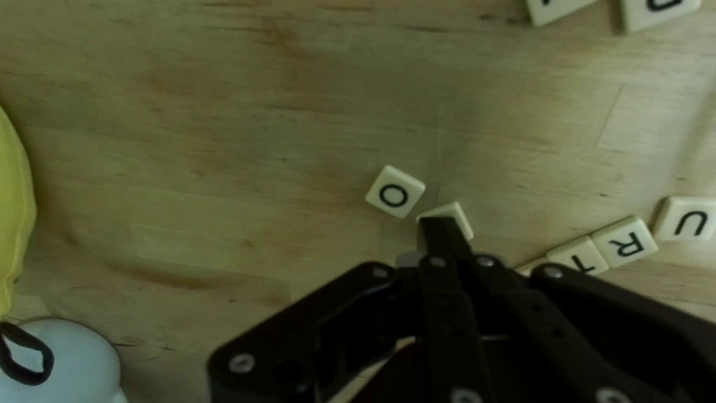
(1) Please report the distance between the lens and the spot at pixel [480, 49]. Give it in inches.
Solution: 5.3 in
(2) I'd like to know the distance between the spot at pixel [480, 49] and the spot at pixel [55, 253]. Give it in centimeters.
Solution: 23.8 cm
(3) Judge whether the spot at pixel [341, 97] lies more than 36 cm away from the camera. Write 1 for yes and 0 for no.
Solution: 0
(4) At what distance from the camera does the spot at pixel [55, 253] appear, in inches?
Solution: 8.8 in
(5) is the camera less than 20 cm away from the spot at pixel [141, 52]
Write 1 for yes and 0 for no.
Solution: 1
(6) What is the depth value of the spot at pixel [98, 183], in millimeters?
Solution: 191 mm
